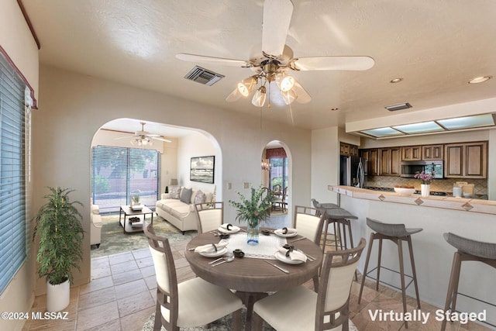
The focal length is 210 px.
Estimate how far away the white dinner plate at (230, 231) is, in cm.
225.6
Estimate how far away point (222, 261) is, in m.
1.58
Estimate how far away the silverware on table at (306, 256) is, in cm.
166.3
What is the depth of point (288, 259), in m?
1.55
